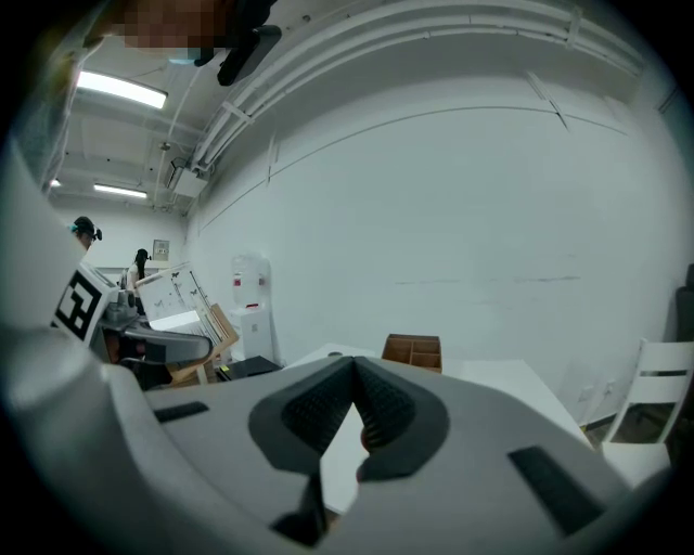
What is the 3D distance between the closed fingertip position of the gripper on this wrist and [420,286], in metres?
0.789

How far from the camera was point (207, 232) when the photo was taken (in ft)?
7.814

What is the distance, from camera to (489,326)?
640 mm

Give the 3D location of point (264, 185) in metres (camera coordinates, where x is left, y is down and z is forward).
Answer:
(0.913, -0.965, 1.482)

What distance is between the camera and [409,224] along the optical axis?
0.833 metres

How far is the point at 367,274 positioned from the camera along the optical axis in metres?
0.946

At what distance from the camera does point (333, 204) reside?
106.2 centimetres

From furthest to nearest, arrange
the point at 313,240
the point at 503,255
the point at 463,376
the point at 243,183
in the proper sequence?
the point at 243,183 > the point at 313,240 > the point at 503,255 > the point at 463,376

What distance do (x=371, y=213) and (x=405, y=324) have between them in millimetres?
667

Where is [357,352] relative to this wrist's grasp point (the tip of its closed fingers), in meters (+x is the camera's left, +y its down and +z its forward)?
(-0.038, 0.300, 0.619)

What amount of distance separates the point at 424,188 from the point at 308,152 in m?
1.051

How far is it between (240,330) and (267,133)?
91.25 inches

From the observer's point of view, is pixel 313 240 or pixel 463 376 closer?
pixel 463 376

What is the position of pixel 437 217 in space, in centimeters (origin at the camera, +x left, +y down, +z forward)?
(-44.8, -31.0, 76.3)

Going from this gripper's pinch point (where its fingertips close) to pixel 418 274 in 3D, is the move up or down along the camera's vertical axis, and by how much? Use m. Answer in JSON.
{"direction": "up", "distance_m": 0.066}

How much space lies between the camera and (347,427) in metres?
0.322

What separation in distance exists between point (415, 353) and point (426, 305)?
34.7 centimetres

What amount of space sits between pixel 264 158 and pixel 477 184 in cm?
208.9

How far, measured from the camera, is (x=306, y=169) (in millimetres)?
1195

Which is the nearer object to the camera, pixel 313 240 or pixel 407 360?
pixel 407 360

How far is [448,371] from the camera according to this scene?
50.1cm

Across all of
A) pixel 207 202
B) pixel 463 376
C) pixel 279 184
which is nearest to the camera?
pixel 463 376

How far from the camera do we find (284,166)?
1.336 m

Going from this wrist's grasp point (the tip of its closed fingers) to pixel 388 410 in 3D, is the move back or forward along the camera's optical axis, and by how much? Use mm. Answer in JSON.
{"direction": "back", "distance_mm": 43}

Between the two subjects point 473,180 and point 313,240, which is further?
point 313,240

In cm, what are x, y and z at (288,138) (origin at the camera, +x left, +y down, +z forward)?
(64.1, -144.7, 134.4)

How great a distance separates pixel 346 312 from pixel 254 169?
2019 mm
